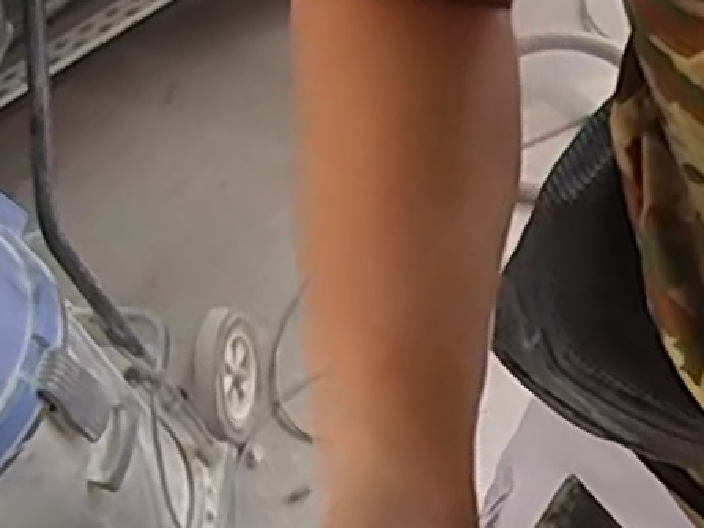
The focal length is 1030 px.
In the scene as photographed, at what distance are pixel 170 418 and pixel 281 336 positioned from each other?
305 mm

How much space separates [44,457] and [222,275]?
28.59 inches

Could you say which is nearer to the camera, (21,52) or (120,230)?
(21,52)

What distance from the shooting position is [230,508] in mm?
1351

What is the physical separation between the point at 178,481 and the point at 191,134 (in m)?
0.712

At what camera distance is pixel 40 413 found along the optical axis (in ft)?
3.172

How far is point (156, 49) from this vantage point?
1.725 metres

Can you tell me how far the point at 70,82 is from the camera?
5.385ft

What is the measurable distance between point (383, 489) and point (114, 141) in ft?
5.123

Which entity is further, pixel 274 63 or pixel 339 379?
pixel 274 63

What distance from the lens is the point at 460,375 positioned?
0.323 meters

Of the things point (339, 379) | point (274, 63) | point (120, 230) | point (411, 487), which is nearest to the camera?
point (411, 487)

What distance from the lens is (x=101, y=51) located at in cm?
166.0

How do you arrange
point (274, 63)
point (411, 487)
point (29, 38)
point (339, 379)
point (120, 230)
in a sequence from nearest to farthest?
point (411, 487) → point (339, 379) → point (29, 38) → point (120, 230) → point (274, 63)

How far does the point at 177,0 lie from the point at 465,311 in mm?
1445

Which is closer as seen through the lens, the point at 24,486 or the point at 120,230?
the point at 24,486

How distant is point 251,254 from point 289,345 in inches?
9.46

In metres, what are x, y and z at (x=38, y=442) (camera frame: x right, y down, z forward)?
(-0.314, 0.178, 1.000)

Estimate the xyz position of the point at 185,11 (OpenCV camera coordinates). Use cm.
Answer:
(-27.8, -41.9, 169.3)

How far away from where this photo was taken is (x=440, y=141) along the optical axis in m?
0.361

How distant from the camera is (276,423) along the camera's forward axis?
1.483 metres

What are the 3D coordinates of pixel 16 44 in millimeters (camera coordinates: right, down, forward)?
(-334, -219, 998)

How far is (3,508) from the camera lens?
1003mm
